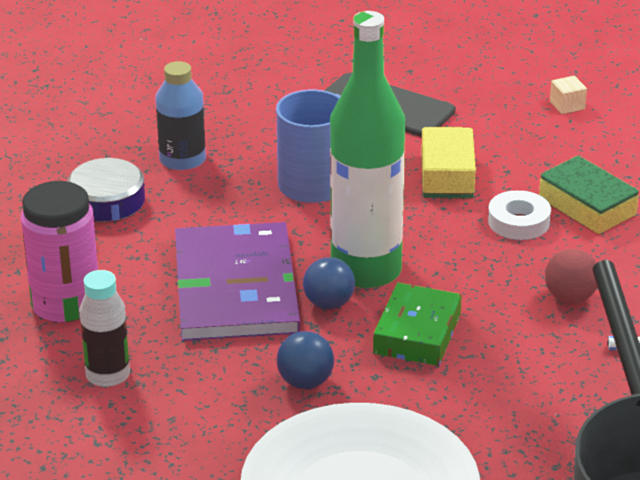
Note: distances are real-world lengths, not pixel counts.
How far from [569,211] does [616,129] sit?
197 mm

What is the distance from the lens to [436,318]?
6.432 ft

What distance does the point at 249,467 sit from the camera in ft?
5.864

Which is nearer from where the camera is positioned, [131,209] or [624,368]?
[624,368]

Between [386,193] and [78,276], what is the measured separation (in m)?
0.324

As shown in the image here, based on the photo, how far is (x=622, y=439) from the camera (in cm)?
177.8

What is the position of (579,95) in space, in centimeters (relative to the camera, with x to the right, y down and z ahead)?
(30.9, -17.2, 231.9)

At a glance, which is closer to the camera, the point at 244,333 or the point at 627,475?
the point at 627,475

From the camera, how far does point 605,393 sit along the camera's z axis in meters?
1.905

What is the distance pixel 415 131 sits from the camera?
7.500ft

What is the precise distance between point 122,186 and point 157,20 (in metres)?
0.439

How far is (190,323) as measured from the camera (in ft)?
6.473

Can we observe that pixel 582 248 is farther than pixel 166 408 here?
Yes

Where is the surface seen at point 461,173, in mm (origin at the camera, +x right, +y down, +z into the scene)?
(157, -74, 2162)

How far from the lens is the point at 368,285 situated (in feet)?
6.712

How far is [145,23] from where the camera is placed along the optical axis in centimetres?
251.4

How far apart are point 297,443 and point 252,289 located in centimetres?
24.2
